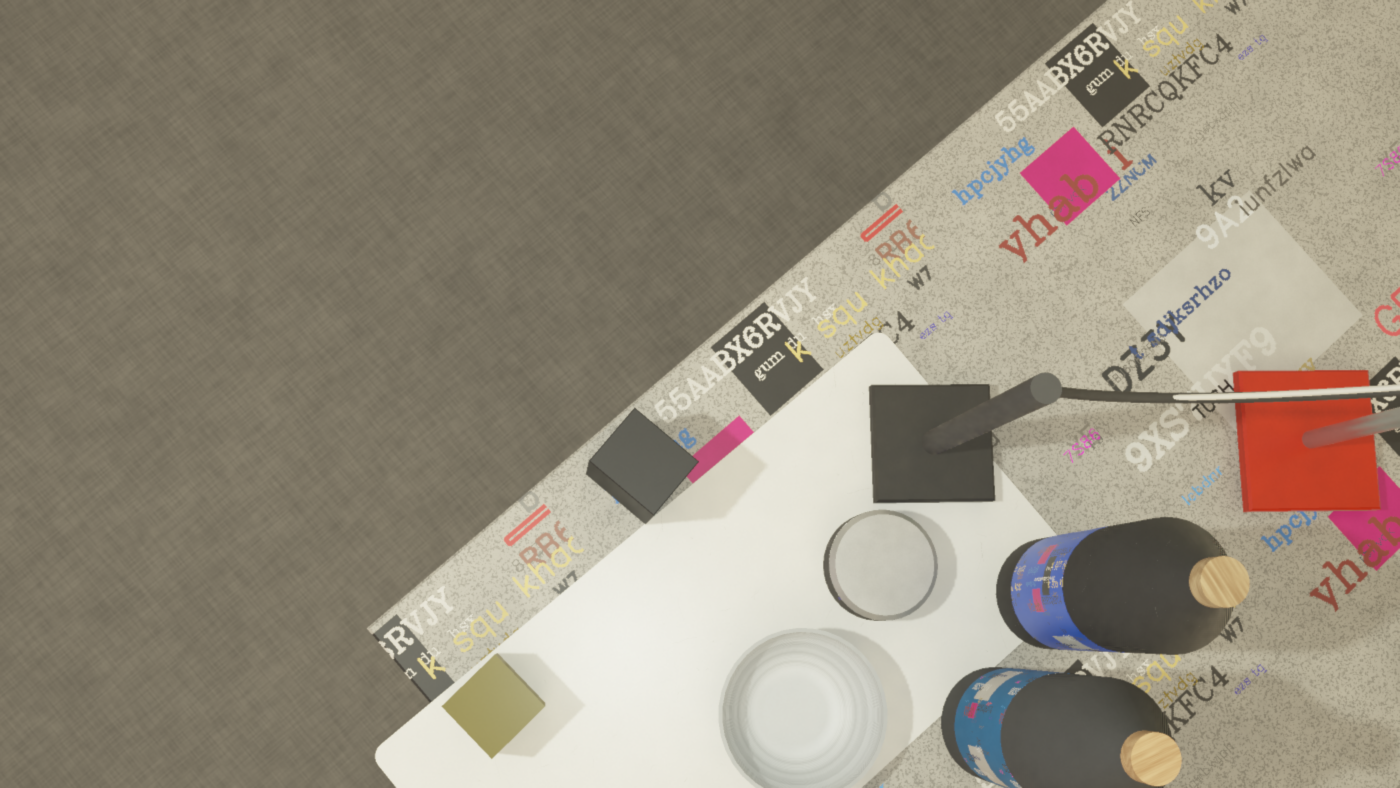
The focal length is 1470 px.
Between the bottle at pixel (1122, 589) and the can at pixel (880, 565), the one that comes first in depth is the bottle.
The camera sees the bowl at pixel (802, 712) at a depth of 1134 millimetres.
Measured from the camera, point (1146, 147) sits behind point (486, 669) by 173 millimetres.
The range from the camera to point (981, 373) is 1196 millimetres.
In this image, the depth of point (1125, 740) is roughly 861 millimetres.
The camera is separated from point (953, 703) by 1125 millimetres.
